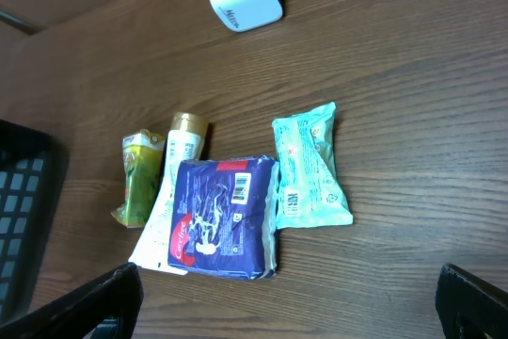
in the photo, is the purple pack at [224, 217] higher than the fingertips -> Yes.
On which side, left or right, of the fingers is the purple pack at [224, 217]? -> To reach the purple pack at [224, 217], the hand has to go left.
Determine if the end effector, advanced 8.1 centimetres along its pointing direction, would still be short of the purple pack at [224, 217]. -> yes
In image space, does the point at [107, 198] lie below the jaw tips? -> No.
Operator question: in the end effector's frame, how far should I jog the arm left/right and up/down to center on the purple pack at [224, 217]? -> In the gripper frame, pointing the fingers straight at the purple pack at [224, 217] calls for a shift of 6.7 centimetres to the left and 10.8 centimetres down.
